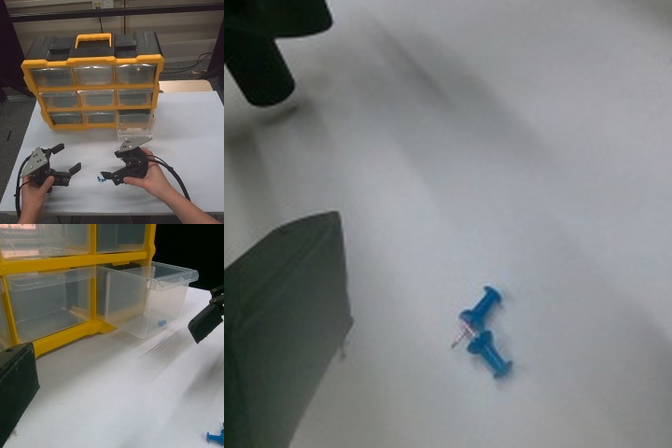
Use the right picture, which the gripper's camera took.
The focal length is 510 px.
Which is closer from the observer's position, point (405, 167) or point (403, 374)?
point (403, 374)

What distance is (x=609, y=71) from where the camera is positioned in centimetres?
21.5

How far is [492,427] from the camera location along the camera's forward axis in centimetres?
14.7

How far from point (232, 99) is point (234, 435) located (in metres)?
0.260

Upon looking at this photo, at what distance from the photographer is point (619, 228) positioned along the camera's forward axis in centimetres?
17.0

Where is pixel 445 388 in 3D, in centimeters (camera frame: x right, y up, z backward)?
(0.0, -5.0, -15.8)

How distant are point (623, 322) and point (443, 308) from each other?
0.195 feet

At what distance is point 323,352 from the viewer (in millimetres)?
87

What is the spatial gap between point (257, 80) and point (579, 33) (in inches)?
5.91

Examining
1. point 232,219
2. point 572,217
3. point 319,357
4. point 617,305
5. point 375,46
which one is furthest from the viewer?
point 375,46

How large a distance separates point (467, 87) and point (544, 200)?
0.079 meters

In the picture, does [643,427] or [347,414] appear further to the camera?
[347,414]

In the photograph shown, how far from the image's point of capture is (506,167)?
7.93 inches

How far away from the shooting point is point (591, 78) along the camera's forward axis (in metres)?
0.216

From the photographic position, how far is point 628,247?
0.165 metres

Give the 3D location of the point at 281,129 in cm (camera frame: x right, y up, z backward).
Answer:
(-8.0, 4.6, -26.1)

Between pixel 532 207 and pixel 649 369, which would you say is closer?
pixel 649 369

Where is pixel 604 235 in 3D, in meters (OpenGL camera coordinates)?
(0.054, -0.004, -0.170)

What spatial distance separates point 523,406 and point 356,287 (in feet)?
0.249

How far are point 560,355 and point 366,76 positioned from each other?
0.180m

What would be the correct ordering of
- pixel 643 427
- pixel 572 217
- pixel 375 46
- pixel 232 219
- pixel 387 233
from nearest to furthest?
pixel 643 427, pixel 572 217, pixel 387 233, pixel 232 219, pixel 375 46

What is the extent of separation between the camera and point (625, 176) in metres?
0.181

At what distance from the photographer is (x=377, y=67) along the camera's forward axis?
0.882ft
